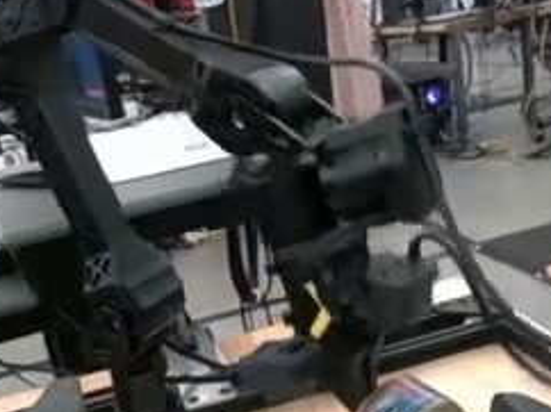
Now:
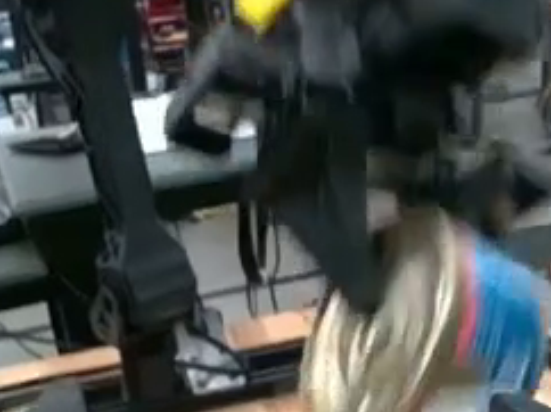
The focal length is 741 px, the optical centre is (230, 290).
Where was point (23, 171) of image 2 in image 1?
[9, 206]
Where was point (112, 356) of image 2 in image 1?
[104, 379]
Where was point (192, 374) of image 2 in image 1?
[183, 389]
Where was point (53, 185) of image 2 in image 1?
[36, 217]
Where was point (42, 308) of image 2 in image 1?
[37, 339]
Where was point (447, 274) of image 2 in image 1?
moved
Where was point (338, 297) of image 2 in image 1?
moved
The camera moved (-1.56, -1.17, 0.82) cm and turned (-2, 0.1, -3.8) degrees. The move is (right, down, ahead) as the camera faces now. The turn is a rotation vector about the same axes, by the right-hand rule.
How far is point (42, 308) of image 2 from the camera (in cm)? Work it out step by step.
Match in image 1: (37, 339)
Lens distortion: small
Without the rotation = (37, 339) rotated by (2, -0.1, 3.8) degrees = (34, 300)
Parallax in x = 34 - 42 = -8 px, too small to triangulate
Estimated depth ≈ 99.6 cm
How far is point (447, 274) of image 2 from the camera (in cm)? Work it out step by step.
Match in image 1: it moved, so can't triangulate
Estimated depth ≈ 25.9 cm
